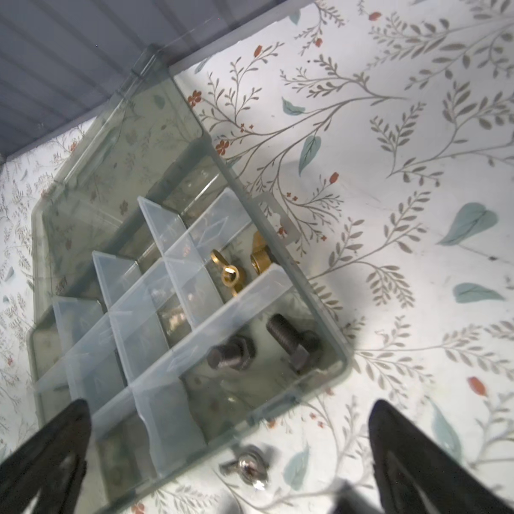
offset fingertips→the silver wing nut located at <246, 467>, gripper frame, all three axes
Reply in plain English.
Using the gripper's own axes, the move from the fingertips to the silver wing nut located at <246, 467> is 0.010m to the right, 0.146m down and 0.065m forward.
